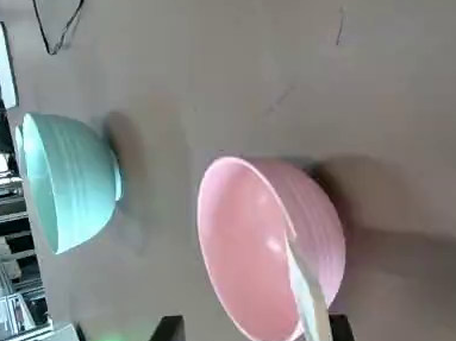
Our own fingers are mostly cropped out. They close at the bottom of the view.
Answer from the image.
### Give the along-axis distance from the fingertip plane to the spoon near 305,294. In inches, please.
0.8 inches.

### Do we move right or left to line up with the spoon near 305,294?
Right.

